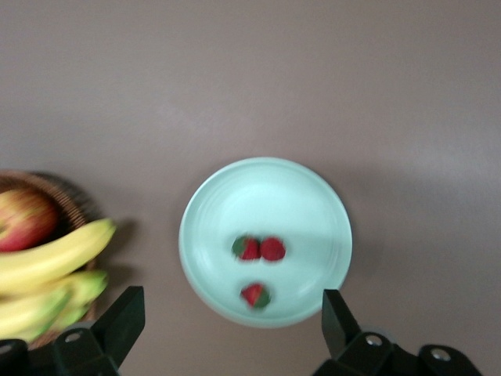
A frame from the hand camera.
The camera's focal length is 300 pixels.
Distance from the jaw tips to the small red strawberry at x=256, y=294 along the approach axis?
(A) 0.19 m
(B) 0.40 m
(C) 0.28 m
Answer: A
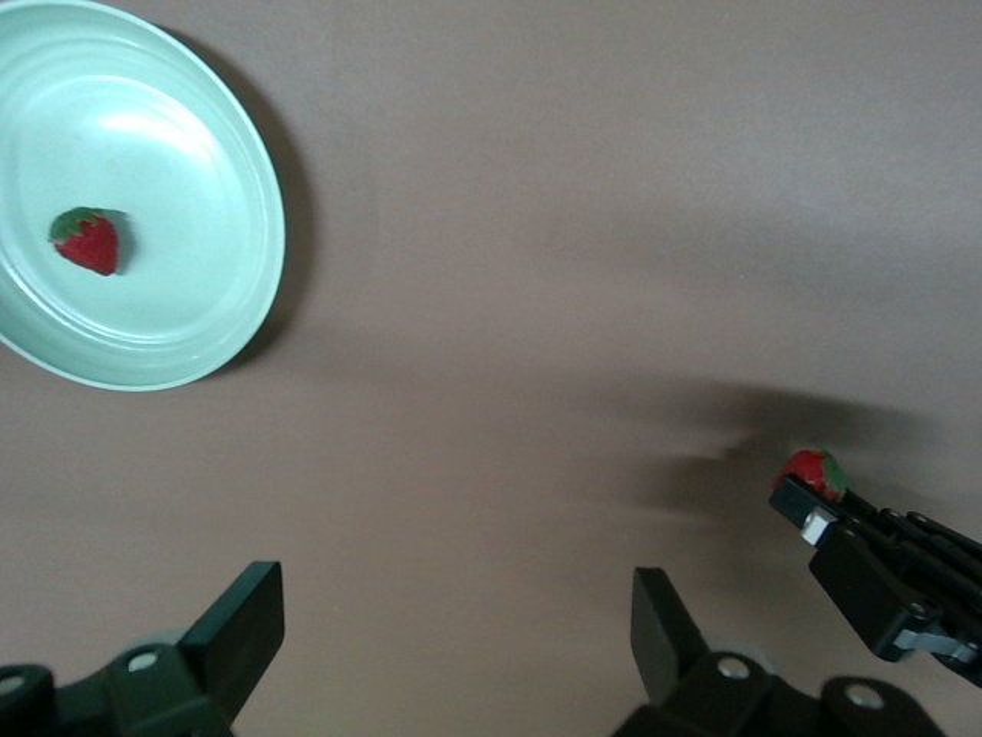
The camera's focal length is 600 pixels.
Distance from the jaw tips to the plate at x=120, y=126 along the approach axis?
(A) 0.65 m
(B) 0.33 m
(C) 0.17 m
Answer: C
